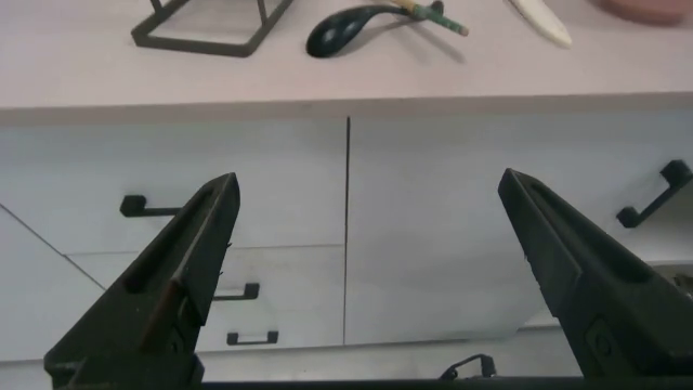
| the spot at column 379, row 138 camera depth (millimetres) | 336 |
| the spot at column 607, row 191 distance from lens (millimetres) | 424 |
| depth of the spot at column 382, row 66 (millimetres) | 308 |
| estimated depth of the spot at column 256, row 215 (millimetres) | 435 |
| distance from the spot at column 288, row 25 to the spot at column 607, row 191 (millimetres) | 416 |
| the spot at column 382, row 66 distance from the spot at column 256, row 215 (millimetres) | 233 |
| the spot at column 106, row 85 to the spot at column 379, row 138 dist (millimetres) | 237 |
| range to the spot at column 684, row 36 (millimetres) | 375 |
